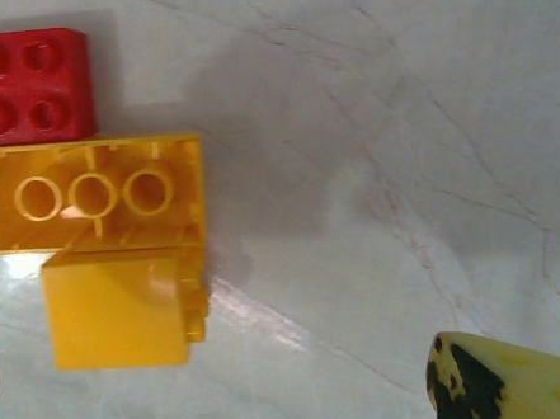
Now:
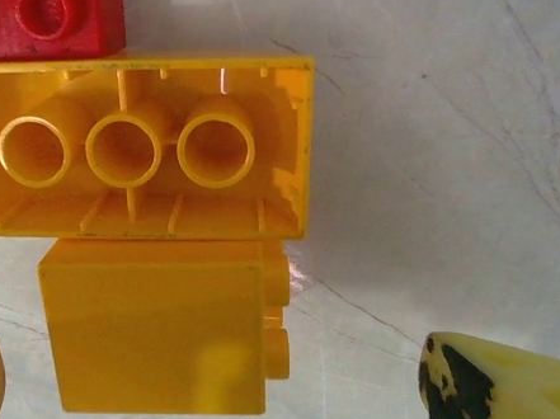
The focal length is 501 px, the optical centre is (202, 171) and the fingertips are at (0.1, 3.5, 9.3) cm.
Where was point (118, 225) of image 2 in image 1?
[91, 243]
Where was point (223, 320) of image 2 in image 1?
[156, 297]
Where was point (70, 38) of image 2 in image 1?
[59, 130]
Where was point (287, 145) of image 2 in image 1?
[195, 187]
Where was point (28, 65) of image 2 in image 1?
[35, 146]
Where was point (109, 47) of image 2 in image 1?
[83, 134]
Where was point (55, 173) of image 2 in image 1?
[51, 211]
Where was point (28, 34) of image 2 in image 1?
[35, 129]
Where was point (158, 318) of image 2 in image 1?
[115, 298]
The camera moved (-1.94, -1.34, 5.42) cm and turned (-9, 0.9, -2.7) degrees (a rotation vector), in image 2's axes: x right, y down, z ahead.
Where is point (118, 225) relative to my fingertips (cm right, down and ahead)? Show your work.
Match in image 1: (91, 243)
Lens distortion: small
With the camera's turn undone = (91, 243) rotated by (9, -0.9, 2.7) degrees = (82, 159)
Disparity in y = 159 - 225 = -66 px
Pixels from centre = 159 - 171 = -12 px
Depth = (focal length * move down - pixels from centre * move ahead) / disparity = (501 * (-1.34) - (-12) * 5.42) / (-66) = (-671.34 - (-65.04)) / (-66) = -606.3 / (-66) = 9.2 cm
Right of the camera = (x - centre x) * depth / focal length = (118 - 202) * 9.2 / 501 = -1.5 cm
Down from the camera = (y - centre y) * depth / focal length = (225 - 171) * 9.2 / 501 = 1.0 cm
Offset = (right, down, depth) - fingertips = (-1.5, 1.0, 9.2) - (0.1, 3.5, 9.3) = (-1.6, -2.5, -0.1) cm
Between the fingers? no
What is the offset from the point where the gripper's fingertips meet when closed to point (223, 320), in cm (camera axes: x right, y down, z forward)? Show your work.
Match in image 1: (156, 297)
Lens distortion: small
With the camera's turn undone = (156, 297) rotated by (9, -0.9, 2.7) degrees = (145, 214)
Disparity in y = 214 - 320 = -106 px
Pixels from centre = 214 - 171 = 43 px
Depth = (focal length * move down - pixels from centre * move ahead) / disparity = (501 * (-1.34) - 43 * 5.42) / (-106) = (-671.34 - 233.06) / (-106) = -904.4 / (-106) = 8.5 cm
Right of the camera = (x - centre x) * depth / focal length = (223 - 202) * 8.5 / 501 = 0.4 cm
Down from the camera = (y - centre y) * depth / focal length = (320 - 171) * 8.5 / 501 = 2.5 cm
Offset = (right, down, depth) - fingertips = (0.4, 2.5, 8.5) - (0.1, 3.5, 9.3) = (0.3, -1.0, -0.8) cm
Between the fingers? maybe
